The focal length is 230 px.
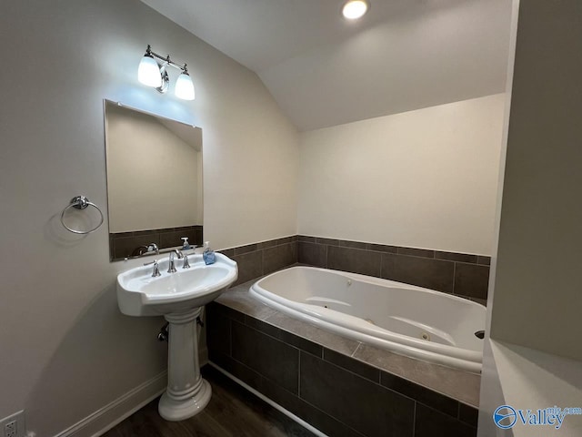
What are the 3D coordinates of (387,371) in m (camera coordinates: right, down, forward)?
(0.44, 0.69, 1.03)

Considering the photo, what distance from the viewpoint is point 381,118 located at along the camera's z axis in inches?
83.6

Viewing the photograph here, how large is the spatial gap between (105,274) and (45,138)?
0.72 m

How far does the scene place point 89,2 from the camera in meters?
1.16

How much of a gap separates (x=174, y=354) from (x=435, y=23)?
2.59m

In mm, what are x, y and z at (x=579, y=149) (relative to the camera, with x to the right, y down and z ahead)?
(557, -133, 441)

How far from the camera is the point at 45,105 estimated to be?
3.44 ft

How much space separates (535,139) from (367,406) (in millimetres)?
1227

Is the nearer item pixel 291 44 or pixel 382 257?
pixel 291 44

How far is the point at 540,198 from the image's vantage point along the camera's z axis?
18.8 inches

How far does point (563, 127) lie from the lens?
453 mm

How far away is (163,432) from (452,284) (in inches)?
88.1

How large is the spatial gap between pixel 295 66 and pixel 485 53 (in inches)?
51.4

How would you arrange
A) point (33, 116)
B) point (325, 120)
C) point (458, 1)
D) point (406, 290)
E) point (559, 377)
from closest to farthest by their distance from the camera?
point (559, 377) → point (33, 116) → point (458, 1) → point (406, 290) → point (325, 120)

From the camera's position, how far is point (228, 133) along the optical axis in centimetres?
188

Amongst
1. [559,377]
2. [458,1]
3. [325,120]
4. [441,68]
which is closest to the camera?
[559,377]

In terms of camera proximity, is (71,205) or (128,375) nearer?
(71,205)

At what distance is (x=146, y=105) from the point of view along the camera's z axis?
1.40 meters

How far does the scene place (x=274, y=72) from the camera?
6.63 ft

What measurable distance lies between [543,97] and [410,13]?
135 cm

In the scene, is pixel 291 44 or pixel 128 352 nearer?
pixel 128 352

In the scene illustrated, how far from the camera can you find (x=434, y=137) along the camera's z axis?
6.23 feet

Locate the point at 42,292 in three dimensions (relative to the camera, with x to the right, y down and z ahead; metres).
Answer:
(-1.18, 0.35, 1.08)
